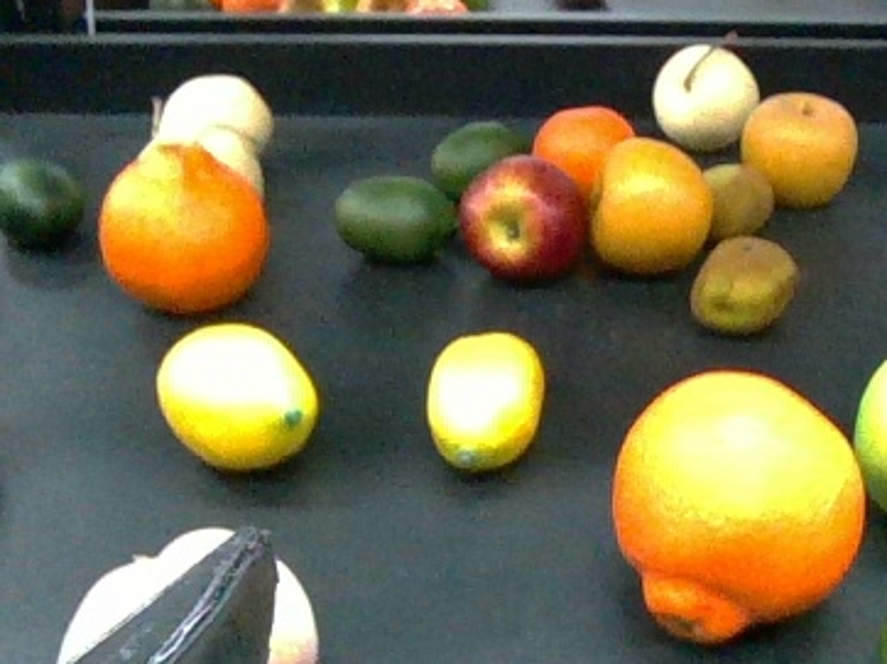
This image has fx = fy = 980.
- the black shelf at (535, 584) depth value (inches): 16
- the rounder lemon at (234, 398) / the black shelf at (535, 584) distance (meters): 0.17
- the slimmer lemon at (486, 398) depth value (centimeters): 47
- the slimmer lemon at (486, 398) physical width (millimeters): 60
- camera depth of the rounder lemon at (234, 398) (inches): 18
